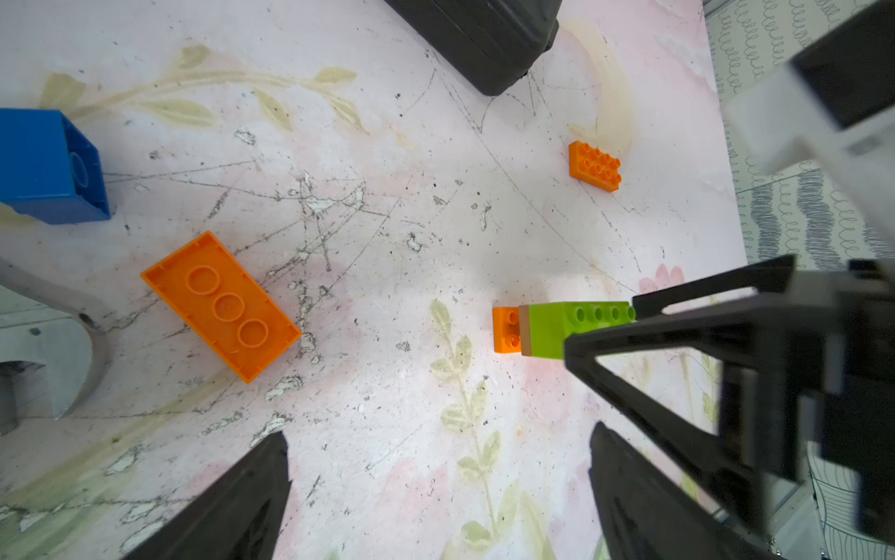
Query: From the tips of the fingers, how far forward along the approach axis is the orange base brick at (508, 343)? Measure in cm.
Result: 11.8 cm
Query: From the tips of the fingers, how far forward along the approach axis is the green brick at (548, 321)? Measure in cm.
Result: 9.9 cm
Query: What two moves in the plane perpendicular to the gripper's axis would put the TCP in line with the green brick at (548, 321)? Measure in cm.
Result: right: 6.7 cm / down: 2.6 cm
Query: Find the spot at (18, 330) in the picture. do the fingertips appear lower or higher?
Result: lower
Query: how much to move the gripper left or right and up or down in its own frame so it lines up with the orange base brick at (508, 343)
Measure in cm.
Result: right: 4.8 cm / down: 5.7 cm
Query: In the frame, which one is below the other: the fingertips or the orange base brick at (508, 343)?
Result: the fingertips
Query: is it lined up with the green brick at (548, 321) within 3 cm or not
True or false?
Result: false
